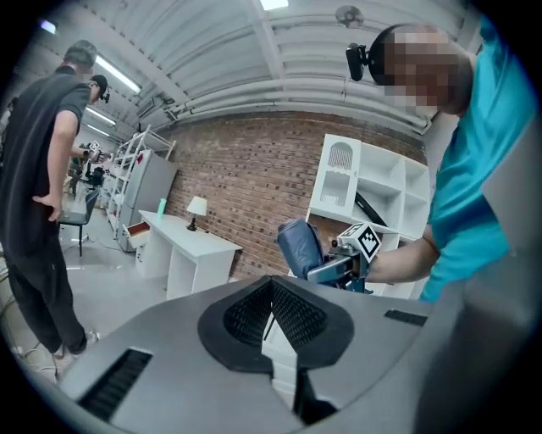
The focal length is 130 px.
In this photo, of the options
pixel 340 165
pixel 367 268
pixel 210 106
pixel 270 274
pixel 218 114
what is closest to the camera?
pixel 367 268

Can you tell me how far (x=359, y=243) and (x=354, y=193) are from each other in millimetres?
725

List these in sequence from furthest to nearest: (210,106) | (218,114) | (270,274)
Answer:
(218,114) > (210,106) > (270,274)

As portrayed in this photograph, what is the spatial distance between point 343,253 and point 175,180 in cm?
240.1

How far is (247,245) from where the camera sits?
51.12 inches

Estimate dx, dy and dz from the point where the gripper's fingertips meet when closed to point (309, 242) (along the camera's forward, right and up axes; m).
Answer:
(0.128, 0.068, 0.000)

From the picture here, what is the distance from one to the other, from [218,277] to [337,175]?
1.296m

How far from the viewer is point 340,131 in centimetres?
119.7

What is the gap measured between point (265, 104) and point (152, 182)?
1.868 metres

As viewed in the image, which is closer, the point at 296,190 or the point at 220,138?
the point at 296,190

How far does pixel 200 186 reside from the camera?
5.261 feet

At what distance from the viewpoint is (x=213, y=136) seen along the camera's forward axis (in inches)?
66.81

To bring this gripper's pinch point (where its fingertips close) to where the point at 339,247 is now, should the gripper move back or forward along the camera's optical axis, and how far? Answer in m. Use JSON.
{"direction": "forward", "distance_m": 0.167}

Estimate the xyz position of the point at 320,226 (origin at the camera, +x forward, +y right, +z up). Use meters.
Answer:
(1.135, 0.466, -0.108)

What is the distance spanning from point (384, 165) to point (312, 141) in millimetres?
785

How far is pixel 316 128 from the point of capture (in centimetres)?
128.0

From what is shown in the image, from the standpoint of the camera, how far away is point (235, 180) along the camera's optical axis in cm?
145.5

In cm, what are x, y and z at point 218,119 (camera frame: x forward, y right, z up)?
(175.9, -86.7, 160.5)

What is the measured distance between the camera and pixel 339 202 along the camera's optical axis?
0.841 meters

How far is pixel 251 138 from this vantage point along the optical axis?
1.493 m

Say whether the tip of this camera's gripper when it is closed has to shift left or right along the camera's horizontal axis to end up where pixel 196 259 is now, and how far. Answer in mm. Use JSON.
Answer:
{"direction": "left", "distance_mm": 503}

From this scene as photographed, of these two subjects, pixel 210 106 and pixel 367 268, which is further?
pixel 210 106

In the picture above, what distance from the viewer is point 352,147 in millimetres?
835

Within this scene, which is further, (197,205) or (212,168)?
(212,168)

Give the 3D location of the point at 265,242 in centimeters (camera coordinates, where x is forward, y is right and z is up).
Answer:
(125.3, -4.6, -27.6)

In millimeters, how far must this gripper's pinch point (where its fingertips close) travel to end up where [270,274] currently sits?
1209

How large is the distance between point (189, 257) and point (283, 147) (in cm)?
140.6
